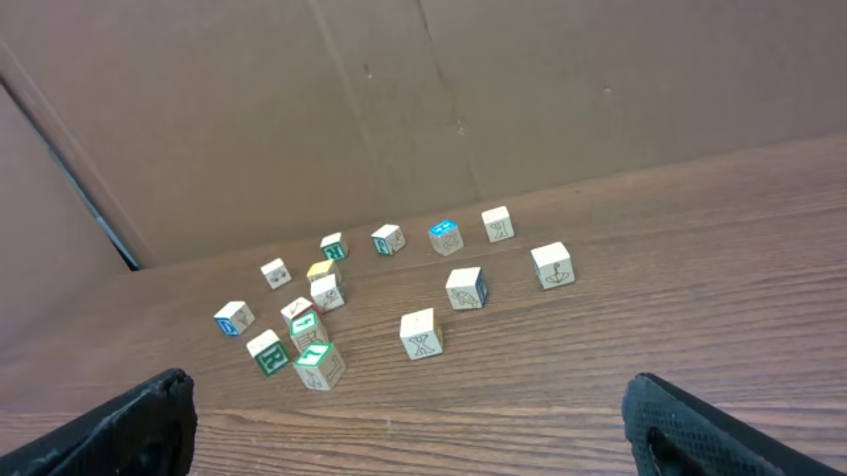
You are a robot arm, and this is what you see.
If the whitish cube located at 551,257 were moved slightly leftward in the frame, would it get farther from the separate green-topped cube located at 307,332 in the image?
No
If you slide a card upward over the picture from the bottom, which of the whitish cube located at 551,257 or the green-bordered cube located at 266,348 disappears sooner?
The green-bordered cube
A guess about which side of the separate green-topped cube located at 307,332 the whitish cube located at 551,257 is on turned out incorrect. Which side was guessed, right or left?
Left
